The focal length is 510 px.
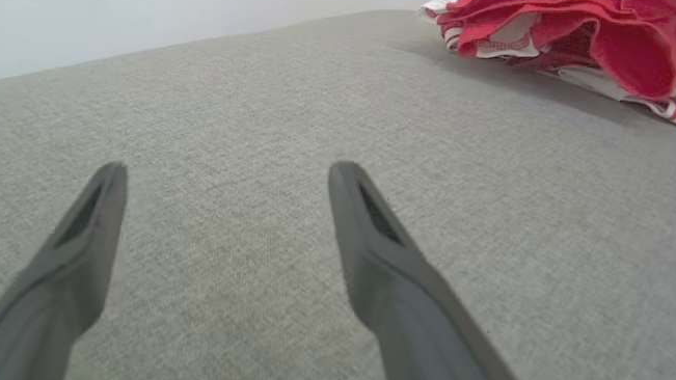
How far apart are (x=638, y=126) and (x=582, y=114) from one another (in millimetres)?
32

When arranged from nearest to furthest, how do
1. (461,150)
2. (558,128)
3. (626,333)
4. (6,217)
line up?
(6,217)
(626,333)
(461,150)
(558,128)

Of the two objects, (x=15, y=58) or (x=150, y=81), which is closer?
(x=150, y=81)

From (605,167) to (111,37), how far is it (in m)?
0.390

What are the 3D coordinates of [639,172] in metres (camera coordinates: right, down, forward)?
(0.133, -0.009, 0.261)

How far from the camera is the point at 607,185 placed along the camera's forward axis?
24.1cm

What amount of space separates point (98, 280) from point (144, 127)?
0.137 m

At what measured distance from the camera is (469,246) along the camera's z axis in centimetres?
17.8

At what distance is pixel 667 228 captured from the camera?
0.725 ft

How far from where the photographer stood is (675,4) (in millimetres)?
299

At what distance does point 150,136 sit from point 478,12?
0.265 m

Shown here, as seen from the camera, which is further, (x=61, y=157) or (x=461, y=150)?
(x=461, y=150)

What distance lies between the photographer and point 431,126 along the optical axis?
0.255 meters

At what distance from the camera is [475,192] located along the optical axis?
0.208 metres

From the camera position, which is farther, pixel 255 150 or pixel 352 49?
pixel 352 49

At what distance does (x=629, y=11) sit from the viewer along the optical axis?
0.295 m

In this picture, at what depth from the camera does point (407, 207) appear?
0.190 m

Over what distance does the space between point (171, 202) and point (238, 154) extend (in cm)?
4.3

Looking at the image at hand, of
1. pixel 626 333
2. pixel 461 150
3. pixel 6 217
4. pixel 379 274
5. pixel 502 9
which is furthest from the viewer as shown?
pixel 502 9

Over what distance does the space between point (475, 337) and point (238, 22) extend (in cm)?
52.0

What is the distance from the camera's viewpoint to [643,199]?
0.238 metres

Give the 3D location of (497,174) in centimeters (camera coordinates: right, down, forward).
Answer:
(6.2, -0.7, 22.4)

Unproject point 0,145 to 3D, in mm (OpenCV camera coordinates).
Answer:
(-126, -15, 169)
